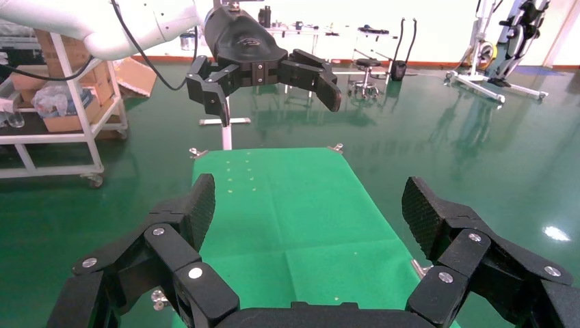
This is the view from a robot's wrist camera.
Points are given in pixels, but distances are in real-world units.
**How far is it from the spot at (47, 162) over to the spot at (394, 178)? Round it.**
8 ft

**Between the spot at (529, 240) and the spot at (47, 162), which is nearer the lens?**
the spot at (529, 240)

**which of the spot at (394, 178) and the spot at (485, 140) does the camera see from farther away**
the spot at (485, 140)

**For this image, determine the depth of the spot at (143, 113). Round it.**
10 ft

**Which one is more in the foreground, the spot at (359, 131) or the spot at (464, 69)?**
the spot at (359, 131)

